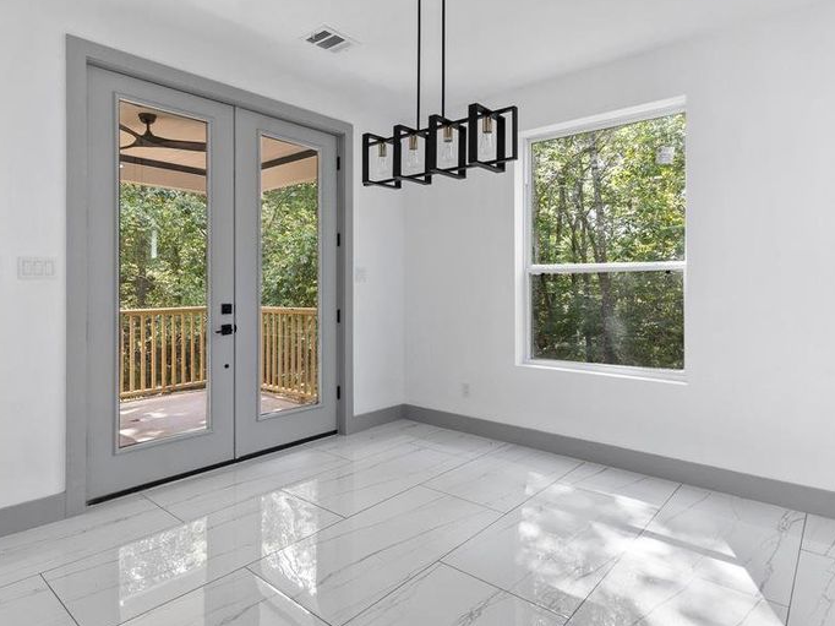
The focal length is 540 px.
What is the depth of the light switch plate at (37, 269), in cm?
279.7
